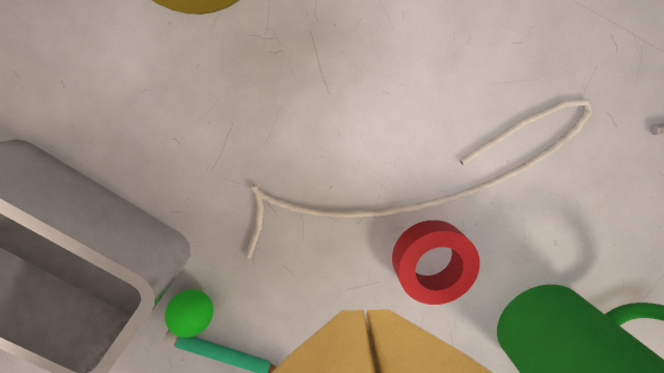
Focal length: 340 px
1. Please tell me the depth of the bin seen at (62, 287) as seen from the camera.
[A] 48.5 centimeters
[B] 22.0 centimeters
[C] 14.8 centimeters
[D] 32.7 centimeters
B
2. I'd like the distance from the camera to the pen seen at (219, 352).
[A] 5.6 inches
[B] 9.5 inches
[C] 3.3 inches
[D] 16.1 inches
B
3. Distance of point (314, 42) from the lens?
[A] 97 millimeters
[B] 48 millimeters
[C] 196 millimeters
C
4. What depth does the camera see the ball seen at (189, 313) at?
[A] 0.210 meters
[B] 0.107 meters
A
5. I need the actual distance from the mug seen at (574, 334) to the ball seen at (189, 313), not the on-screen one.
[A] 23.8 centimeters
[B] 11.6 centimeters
A
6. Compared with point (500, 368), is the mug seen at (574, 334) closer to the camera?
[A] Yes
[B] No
A
